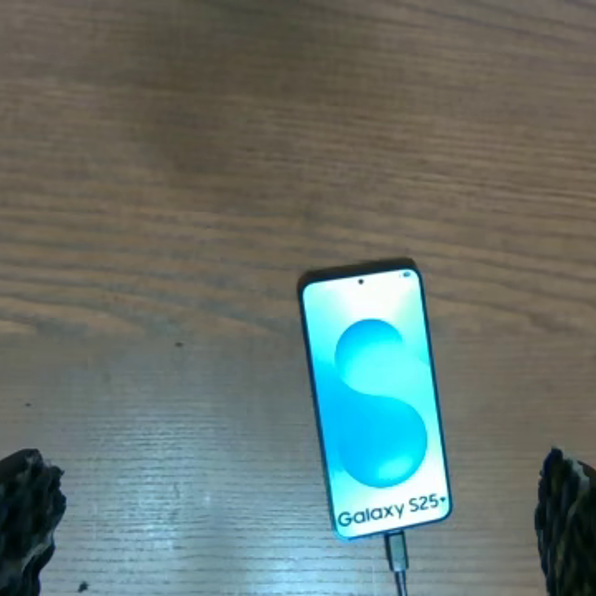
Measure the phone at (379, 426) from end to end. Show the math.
Real size ≈ 15.9 cm
Edges: (357, 265), (393, 528)
Size in the image = √((393 − 357)² + (528 − 265)²) = 265 px
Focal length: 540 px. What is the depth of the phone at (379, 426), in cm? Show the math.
Distance from the camera = focal length × real size / size in the image = 540 × 15.9 / 265 = 32.4 cm
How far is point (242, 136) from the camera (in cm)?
31.7
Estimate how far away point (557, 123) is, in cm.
34.8
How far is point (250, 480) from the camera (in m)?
0.318
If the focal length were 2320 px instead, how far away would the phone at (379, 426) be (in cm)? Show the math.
Distance from the camera = focal length × real size / size in the image = 2320 × 15.9 / 265 = 139.2 cm
